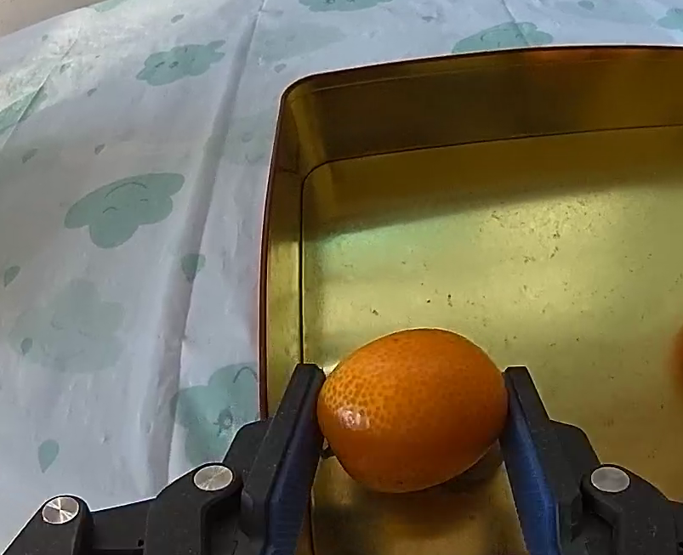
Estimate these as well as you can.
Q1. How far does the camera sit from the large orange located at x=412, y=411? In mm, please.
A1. 97 millimetres.

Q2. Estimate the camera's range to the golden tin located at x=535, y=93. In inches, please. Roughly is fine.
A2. 8 inches.

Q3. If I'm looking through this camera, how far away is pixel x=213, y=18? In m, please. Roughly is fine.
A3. 0.34 metres.

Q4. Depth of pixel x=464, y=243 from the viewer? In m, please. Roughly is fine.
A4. 0.20 metres.

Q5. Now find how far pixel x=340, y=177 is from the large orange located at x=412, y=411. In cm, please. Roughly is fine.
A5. 15 centimetres.

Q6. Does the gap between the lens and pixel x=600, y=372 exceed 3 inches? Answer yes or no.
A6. Yes.

